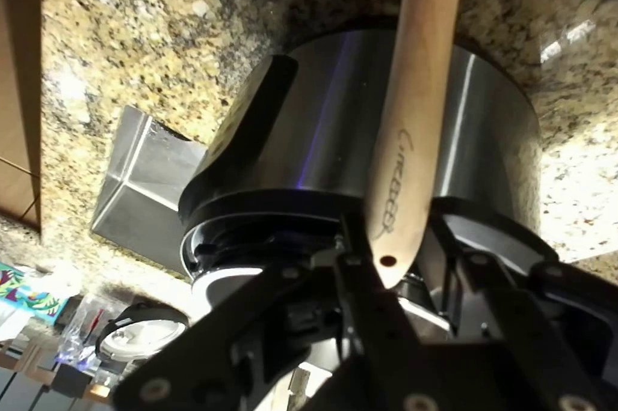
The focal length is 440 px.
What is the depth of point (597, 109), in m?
0.338
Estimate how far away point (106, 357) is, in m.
1.170
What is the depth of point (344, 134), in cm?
24.3
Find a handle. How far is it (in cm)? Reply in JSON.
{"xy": [417, 104], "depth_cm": 14.8}
